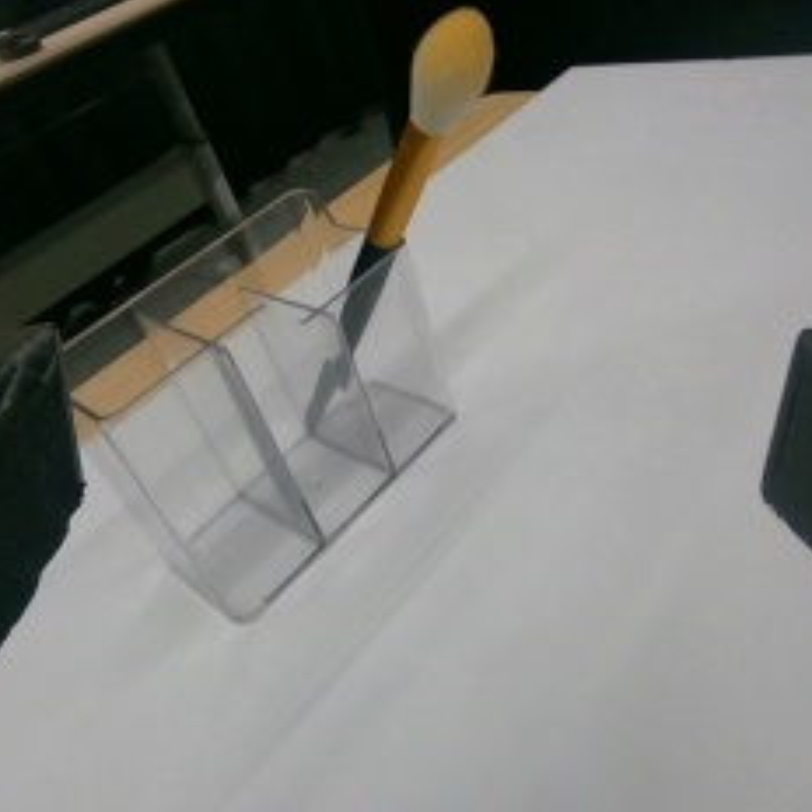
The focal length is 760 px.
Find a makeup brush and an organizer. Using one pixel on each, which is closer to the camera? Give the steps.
Makeup brush: pixel (456, 50), depth ≈ 22.0 cm
Organizer: pixel (257, 421), depth ≈ 25.2 cm
Compare the depths: 22.0 < 25.2
Closer to the camera: makeup brush
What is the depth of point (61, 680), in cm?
28.0
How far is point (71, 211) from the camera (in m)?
1.773
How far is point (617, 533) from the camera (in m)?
0.255
